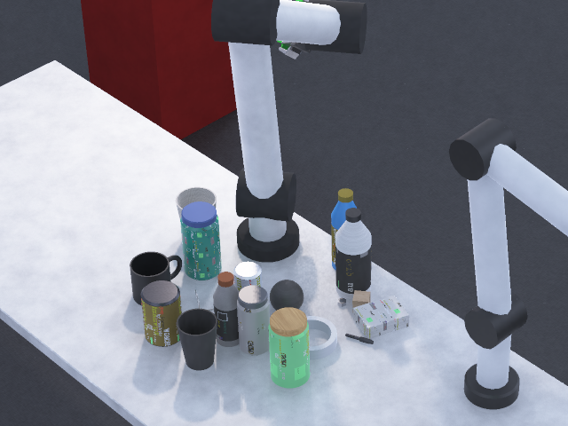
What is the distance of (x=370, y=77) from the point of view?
5.599 m

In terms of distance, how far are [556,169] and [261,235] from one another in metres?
1.909

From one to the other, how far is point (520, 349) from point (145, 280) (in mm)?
1521

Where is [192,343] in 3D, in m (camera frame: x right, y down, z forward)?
(-0.170, 0.240, 3.200)

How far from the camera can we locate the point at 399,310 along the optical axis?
10.918 ft

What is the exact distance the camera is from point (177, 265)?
3439 millimetres

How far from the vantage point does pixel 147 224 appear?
11.826 feet

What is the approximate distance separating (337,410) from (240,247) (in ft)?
1.621

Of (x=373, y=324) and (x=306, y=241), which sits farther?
(x=306, y=241)

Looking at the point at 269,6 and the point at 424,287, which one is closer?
the point at 269,6

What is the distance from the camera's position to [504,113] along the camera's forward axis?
5422 mm

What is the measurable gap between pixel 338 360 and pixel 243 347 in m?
0.181

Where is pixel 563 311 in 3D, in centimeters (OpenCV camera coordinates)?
(75.4, 26.5, 468.2)

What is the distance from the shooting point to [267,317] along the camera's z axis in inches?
127.38

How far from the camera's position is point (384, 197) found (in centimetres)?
509.9

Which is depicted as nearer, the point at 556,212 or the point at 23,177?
the point at 556,212

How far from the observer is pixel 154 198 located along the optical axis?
367.6cm
